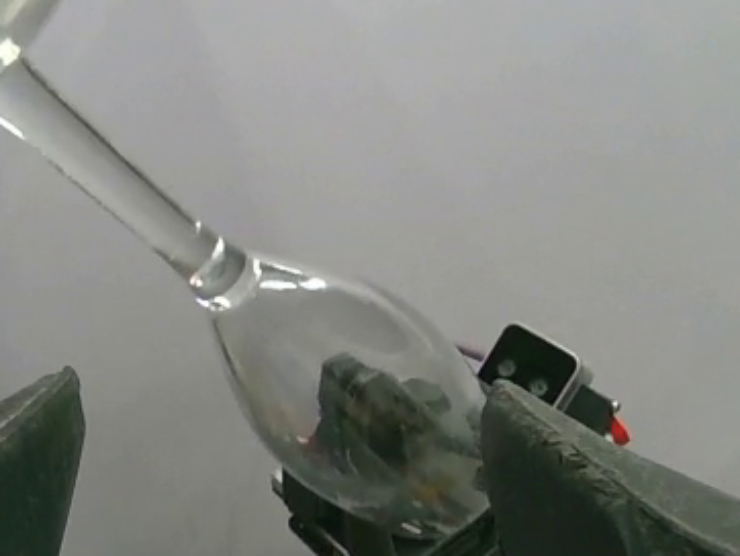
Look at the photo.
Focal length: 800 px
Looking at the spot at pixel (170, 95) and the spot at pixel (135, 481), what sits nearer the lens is the spot at pixel (170, 95).
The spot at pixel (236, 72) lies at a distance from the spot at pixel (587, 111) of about twenty-nine centimetres.
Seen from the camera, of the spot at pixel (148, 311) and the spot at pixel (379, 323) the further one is the spot at pixel (148, 311).
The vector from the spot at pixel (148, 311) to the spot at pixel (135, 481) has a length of nineteen centimetres.
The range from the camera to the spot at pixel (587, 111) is sixty-nine centimetres.
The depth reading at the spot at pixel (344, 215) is seventy centimetres.
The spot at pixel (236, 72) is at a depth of sixty-six centimetres.
